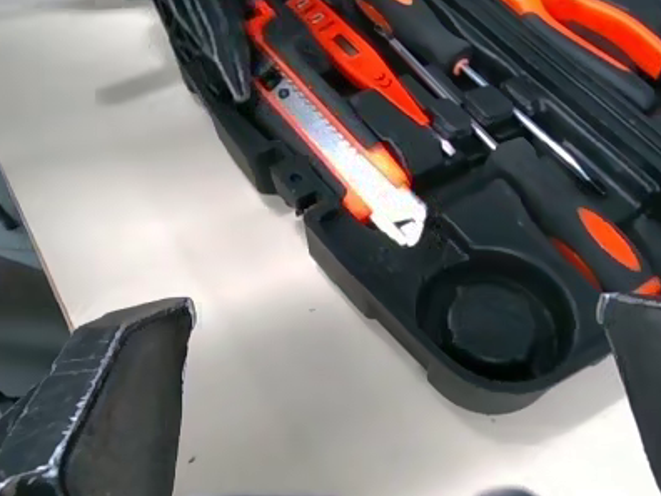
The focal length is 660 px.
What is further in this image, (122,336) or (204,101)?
(204,101)

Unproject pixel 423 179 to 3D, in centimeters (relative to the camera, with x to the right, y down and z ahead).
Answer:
(3.9, -2.8, 27.4)

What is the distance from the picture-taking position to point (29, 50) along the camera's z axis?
334 mm

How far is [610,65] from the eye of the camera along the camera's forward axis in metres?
0.310

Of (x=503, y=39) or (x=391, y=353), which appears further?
(x=503, y=39)

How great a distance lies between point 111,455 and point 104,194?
0.769ft

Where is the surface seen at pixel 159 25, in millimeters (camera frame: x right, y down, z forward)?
(-88, -114, 352)

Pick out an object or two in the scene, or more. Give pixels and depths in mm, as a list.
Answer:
- utility knife [338, 134]: 279 mm

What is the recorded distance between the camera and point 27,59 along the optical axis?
0.331 meters

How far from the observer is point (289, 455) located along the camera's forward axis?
22.1cm

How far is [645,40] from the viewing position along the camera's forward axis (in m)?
0.316

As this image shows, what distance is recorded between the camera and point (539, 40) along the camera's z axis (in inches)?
12.46

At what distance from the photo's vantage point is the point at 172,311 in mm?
94

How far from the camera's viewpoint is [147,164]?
29.6 cm

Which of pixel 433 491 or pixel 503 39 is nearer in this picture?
pixel 433 491

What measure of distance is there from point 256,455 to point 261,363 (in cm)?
3.5

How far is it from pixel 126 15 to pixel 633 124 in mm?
257

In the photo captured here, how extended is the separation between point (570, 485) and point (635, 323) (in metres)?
0.152
